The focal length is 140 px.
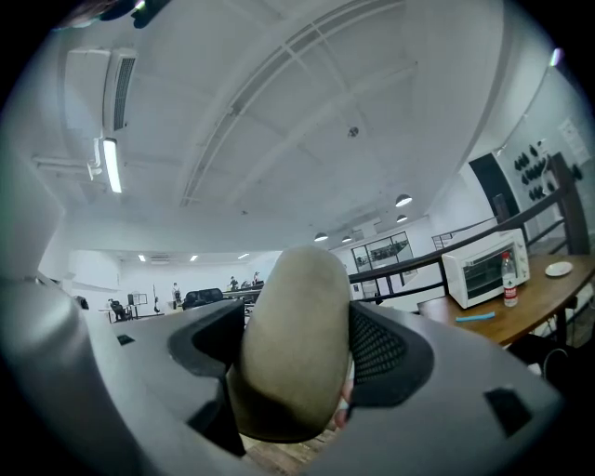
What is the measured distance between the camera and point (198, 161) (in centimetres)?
210.4

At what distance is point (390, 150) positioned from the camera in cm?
284.8

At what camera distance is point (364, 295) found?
7.050 meters

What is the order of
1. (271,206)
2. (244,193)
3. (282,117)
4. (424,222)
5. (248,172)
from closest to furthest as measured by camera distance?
(282,117), (248,172), (244,193), (271,206), (424,222)

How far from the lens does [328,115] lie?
2038 mm

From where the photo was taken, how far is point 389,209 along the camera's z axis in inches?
229.29

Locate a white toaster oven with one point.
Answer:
(484, 268)

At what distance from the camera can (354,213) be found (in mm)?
5879

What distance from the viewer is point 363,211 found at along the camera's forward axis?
583.6 cm

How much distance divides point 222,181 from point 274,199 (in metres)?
1.620

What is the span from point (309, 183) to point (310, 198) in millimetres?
714

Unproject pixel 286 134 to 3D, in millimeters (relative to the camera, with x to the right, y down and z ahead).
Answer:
(-232, -1897, 2294)

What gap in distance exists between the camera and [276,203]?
4.419 m

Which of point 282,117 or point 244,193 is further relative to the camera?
point 244,193

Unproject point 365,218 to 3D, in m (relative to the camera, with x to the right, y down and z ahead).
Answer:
(3.167, -0.795, 6.294)

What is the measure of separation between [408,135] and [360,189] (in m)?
2.211

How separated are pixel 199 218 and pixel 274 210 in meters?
2.423

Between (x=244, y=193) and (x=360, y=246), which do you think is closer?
(x=244, y=193)
